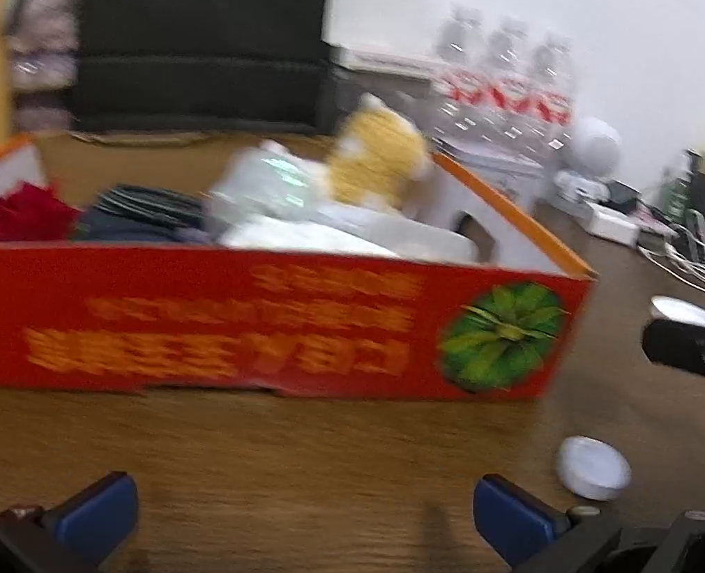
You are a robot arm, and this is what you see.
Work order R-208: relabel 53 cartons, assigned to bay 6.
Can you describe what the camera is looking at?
An open red carton with mixed soft items inside sits on a brown wood-look table. Clear bottles with red and white labels, a white rounded object and some cables are behind it and to the right. Two gripper fingers with blue pads show at the bottom of the view.
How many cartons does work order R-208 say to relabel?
Work order R-208 says to relabel 53 cartons.
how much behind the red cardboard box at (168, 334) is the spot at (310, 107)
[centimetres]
~30.1 centimeters
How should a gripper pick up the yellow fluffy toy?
Gently squeeze its soft body
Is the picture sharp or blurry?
It is rather blurry, so the printed lettering is hard to read.
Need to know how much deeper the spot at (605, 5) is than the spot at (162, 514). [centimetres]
~41.7 centimeters
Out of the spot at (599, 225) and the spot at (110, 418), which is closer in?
the spot at (110, 418)
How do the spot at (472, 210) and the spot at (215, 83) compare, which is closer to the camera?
the spot at (472, 210)
